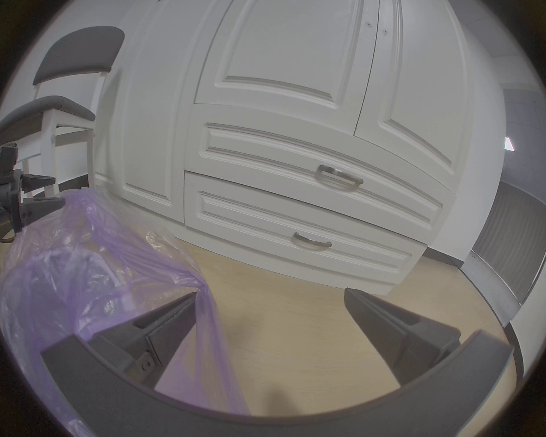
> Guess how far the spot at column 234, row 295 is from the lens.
368 millimeters.
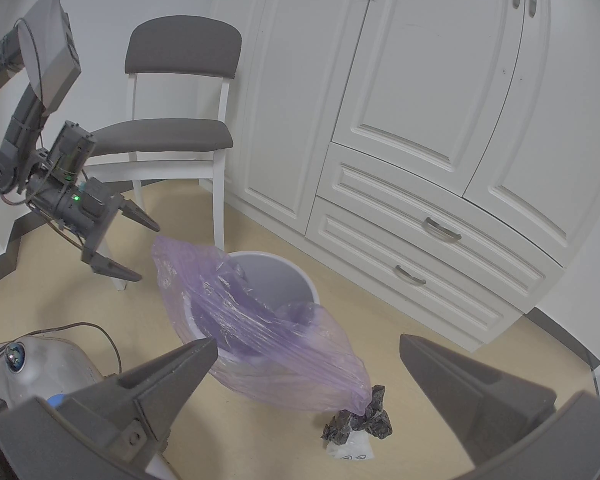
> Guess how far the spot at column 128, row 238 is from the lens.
648 millimeters.
